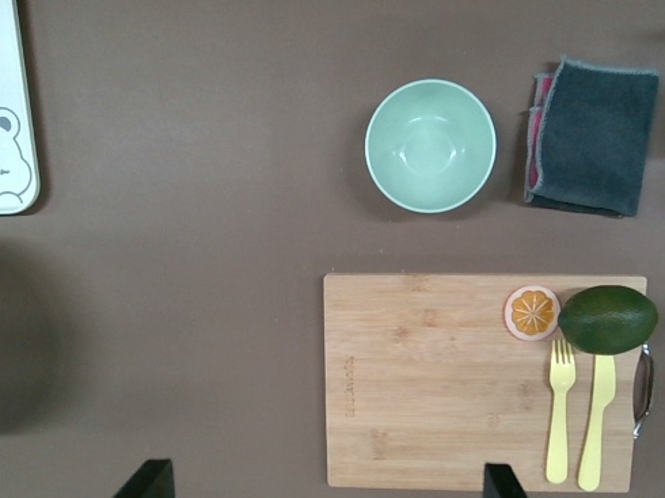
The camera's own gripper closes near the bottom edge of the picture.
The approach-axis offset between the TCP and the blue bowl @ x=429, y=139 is 38cm.
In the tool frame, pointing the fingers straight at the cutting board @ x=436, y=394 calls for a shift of 9cm right and 10cm down.
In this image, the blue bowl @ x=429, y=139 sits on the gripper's right.
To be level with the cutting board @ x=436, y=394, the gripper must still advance 39cm.
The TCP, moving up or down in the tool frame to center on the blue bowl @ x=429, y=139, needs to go 16cm up.
